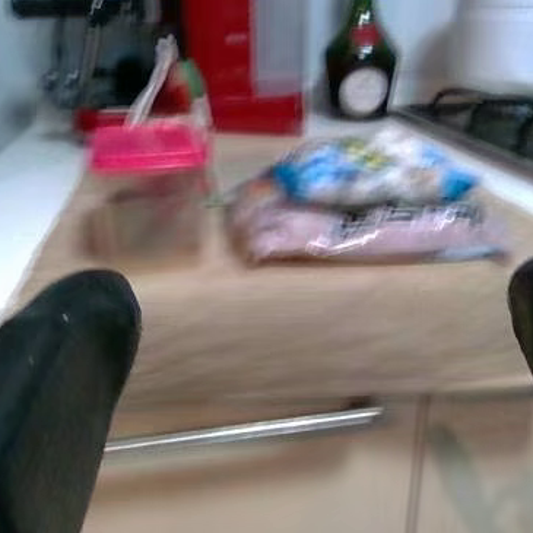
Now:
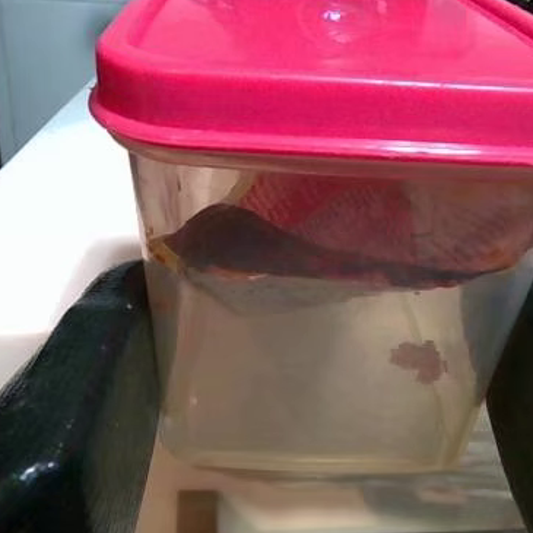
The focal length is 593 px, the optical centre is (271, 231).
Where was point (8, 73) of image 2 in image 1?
out of view
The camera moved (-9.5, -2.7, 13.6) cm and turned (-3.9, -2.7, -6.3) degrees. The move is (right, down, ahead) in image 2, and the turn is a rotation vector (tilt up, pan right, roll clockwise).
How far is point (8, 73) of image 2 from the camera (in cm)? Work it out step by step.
Match in image 1: out of view, so can't triangulate
Depth by eye ≈ 68.3 cm
